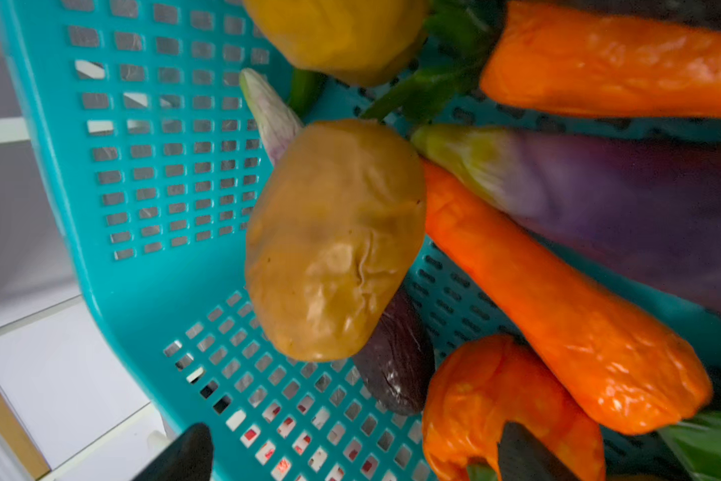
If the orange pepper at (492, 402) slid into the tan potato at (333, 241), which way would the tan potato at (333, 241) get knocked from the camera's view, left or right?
left
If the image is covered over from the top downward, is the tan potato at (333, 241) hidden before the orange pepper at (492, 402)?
yes
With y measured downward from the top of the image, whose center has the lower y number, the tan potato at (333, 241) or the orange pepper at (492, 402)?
the tan potato
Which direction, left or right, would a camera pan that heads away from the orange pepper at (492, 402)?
left
